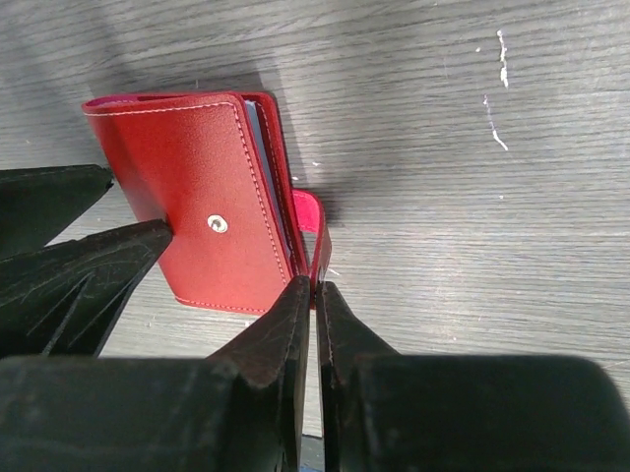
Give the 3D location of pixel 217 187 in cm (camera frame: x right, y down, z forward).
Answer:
(-3.8, -1.9, 16.7)

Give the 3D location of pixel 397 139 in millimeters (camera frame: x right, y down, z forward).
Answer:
(29, -34, 151)

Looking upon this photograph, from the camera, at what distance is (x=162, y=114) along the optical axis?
15.5 cm

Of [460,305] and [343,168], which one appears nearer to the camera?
[343,168]

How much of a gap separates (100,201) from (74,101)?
5.4 centimetres

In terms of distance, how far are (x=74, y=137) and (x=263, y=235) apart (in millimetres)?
103

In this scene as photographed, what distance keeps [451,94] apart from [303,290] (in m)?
0.08

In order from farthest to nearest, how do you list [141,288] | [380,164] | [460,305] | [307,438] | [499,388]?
[307,438] > [141,288] > [460,305] > [380,164] > [499,388]

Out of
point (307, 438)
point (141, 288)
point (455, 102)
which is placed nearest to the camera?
point (455, 102)

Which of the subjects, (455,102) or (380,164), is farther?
(380,164)

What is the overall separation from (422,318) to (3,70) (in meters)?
0.22

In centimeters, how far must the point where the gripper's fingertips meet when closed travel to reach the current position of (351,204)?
4.3

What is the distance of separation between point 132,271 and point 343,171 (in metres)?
0.10

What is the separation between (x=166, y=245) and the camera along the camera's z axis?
19.1 centimetres

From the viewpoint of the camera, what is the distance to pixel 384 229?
178mm

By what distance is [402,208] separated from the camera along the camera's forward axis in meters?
0.17

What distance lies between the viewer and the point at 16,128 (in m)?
0.20

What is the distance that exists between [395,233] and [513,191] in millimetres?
49

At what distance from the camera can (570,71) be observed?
0.399 feet

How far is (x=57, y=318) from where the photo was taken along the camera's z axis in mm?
156

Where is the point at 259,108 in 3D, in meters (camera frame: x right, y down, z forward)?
(-0.020, -0.045, 0.150)

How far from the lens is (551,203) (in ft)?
0.49

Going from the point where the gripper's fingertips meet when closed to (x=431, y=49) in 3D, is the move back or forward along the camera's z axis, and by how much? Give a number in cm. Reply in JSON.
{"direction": "back", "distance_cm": 2.0}

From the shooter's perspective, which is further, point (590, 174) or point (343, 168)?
point (343, 168)

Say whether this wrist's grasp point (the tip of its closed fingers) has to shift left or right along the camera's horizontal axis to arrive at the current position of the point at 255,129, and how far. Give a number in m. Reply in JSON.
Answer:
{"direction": "left", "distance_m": 0.020}

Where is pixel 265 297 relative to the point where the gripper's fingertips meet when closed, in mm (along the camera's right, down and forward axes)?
(-22, 11, 51)

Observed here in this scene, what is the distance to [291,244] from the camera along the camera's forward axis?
0.18m
